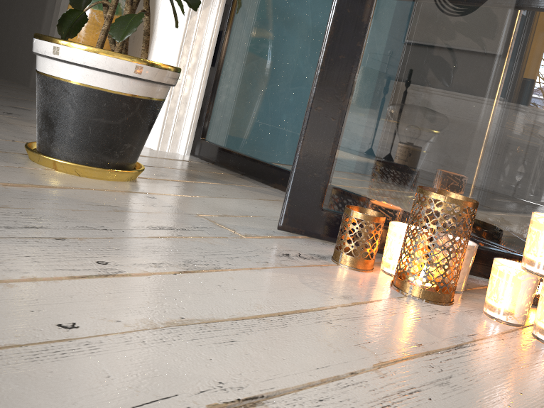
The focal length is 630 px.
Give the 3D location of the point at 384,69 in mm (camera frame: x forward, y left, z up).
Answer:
(1292, -236, 280)

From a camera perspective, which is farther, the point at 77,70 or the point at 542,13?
the point at 77,70

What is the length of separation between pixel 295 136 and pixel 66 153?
0.74 m

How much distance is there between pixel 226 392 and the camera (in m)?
0.62

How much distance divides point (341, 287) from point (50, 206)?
1.77 feet

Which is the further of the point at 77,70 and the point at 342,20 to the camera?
the point at 77,70

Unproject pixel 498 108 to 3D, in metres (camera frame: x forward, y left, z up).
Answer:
(1.31, -0.48, 0.20)

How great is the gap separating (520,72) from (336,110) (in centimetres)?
40

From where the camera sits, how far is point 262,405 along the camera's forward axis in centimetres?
62

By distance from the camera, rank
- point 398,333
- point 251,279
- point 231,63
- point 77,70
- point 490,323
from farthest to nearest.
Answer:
point 231,63
point 77,70
point 490,323
point 251,279
point 398,333

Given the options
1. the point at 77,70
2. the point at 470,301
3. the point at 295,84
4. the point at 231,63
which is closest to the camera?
the point at 470,301

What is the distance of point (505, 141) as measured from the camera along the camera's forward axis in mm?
1322

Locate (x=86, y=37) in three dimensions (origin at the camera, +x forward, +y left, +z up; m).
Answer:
(2.01, 0.61, 0.54)

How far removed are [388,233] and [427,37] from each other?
0.42 metres

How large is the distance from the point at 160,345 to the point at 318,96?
74cm

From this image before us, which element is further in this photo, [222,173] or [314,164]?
[222,173]

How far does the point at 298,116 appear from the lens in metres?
1.93

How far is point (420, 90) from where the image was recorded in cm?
130

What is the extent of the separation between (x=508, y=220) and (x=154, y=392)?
0.99 metres

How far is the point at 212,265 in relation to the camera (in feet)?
3.34

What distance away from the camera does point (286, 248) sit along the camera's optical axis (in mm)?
1246

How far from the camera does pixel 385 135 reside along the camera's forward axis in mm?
1316

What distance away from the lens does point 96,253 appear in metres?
0.93
